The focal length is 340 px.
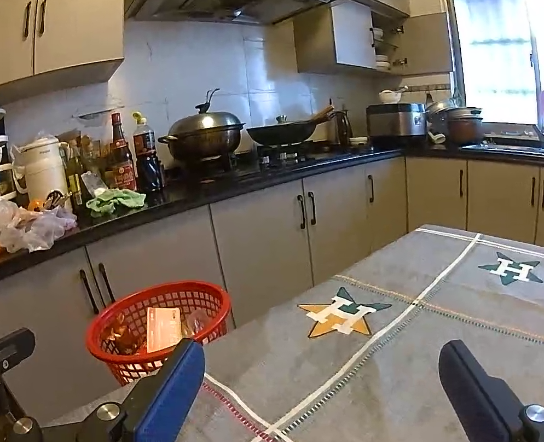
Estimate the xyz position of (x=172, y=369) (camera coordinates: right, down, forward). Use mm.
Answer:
(-31, 43, 91)

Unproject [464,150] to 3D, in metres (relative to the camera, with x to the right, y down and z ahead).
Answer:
(0.913, -0.363, 1.401)

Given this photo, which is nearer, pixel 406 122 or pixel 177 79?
pixel 177 79

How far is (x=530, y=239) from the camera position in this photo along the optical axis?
3.932 feet

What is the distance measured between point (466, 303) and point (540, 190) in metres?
1.24

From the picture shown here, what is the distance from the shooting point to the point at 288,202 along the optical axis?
1.20 m

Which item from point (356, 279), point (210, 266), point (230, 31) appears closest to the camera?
point (356, 279)

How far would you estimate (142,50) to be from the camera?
1259mm

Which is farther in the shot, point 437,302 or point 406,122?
point 406,122

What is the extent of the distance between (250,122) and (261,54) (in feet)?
1.29

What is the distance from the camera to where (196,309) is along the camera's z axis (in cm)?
48.6

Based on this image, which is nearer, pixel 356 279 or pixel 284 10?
pixel 356 279

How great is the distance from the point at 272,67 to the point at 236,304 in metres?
1.28

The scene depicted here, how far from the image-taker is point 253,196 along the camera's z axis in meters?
1.10

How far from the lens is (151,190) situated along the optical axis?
1.09 m

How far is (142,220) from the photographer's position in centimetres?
86.7

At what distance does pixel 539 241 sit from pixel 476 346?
52.81 inches

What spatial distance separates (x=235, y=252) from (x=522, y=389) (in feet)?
3.10

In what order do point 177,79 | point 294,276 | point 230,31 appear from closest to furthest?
point 294,276
point 177,79
point 230,31

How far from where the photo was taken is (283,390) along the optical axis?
0.862ft

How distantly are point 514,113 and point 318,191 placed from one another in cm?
145.5

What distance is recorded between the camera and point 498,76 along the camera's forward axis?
5.361ft

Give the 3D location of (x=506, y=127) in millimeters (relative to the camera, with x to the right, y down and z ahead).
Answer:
(1398, -617, 1627)
